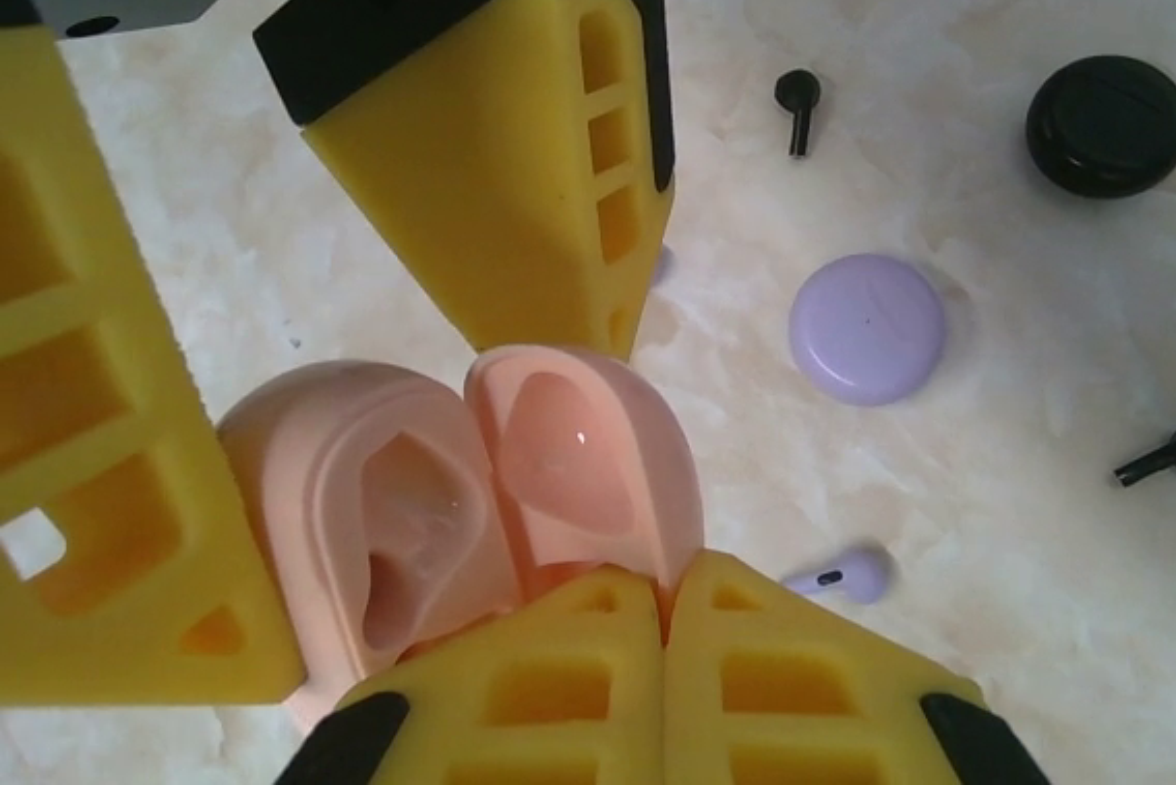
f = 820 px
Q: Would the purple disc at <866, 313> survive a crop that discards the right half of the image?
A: no
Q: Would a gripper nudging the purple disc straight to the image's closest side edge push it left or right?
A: right
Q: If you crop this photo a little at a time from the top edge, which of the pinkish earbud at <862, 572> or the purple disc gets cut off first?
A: the purple disc
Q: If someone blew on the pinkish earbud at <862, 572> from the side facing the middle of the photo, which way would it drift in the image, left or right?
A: right
